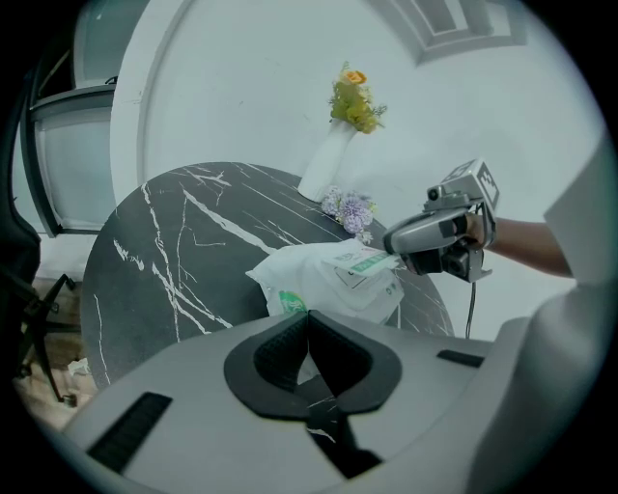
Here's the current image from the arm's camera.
Input: Is the white vase at x=323, y=169 less than 20 cm from the camera?
(A) Yes
(B) No
Output: (B)
Input: Give me the depth of the wet wipes pack at x=323, y=283.
(A) 27 cm
(B) 13 cm
Output: (B)
Input: Which is at less depth: the spot at pixel x=264, y=213 or the spot at pixel x=422, y=141?
(A) the spot at pixel x=264, y=213
(B) the spot at pixel x=422, y=141
Output: (A)
Input: I want to know how far the spot at pixel x=234, y=325 is from the camera.
(A) 6 cm
(B) 11 cm
Output: (B)
Input: From where this photo was taken, how far away is the spot at pixel x=364, y=214?
(A) 19 cm
(B) 34 cm
Output: (B)
